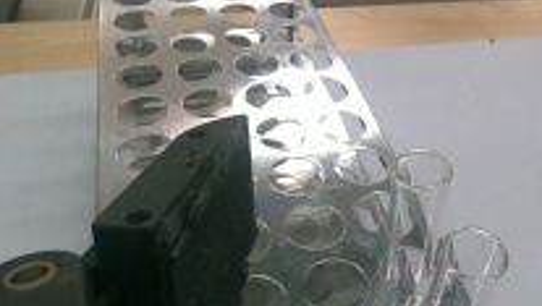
Input: Give the depth of the metal rack at (223,45) relative to the camera.
Output: 26.0 cm
Input: How much is the distance from the metal rack at (223,45) to the spot at pixel (155,200)?
Output: 19.2 cm
Input: Depth comparison between the spot at pixel (103,255) and the spot at pixel (72,22): which is farther?
Output: the spot at pixel (72,22)
Input: Hey, which is nearer the camera, the spot at pixel (331,129) or the spot at pixel (155,200)?
Output: the spot at pixel (155,200)
